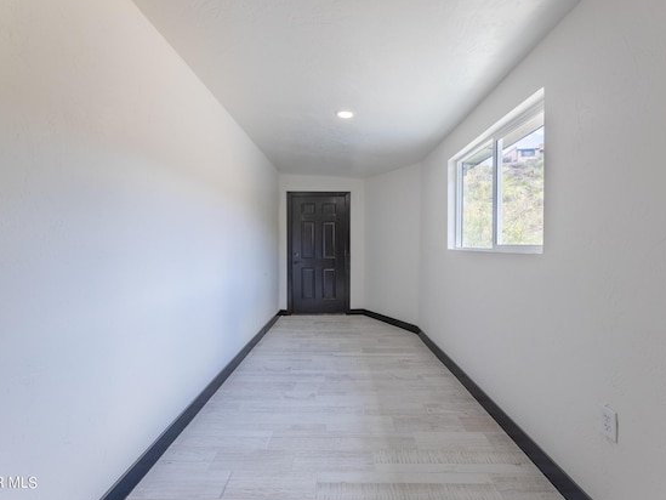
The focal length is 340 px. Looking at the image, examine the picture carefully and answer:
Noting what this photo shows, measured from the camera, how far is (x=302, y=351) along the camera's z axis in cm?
346

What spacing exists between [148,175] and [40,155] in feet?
1.91

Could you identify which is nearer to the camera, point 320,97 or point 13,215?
point 13,215

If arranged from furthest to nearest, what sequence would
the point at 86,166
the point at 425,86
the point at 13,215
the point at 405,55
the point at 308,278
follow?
the point at 308,278 → the point at 425,86 → the point at 405,55 → the point at 86,166 → the point at 13,215

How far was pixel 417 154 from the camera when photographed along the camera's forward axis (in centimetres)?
380

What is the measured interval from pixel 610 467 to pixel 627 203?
0.95 metres

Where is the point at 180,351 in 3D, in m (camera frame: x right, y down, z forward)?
(-0.88, 0.58, 1.96)

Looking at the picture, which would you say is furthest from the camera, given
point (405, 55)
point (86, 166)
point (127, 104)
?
point (405, 55)

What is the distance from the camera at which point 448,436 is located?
190 centimetres

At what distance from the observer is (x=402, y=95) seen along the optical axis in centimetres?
225

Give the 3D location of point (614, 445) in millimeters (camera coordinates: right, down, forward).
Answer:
(1012, 703, 1189)

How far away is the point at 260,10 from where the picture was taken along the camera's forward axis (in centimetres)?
146

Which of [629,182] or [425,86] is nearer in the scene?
[629,182]

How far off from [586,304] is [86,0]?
7.23 feet

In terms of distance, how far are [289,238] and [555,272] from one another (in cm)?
406

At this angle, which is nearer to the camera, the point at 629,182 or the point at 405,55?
the point at 629,182

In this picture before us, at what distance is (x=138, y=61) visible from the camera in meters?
1.53

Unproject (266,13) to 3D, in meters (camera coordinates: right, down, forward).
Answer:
(-0.29, -1.04, 1.48)

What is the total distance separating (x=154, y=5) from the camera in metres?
1.47

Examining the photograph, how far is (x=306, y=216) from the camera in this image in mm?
5245

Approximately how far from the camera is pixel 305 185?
204 inches

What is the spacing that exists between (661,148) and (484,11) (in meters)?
0.90

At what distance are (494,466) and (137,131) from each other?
2.32 meters
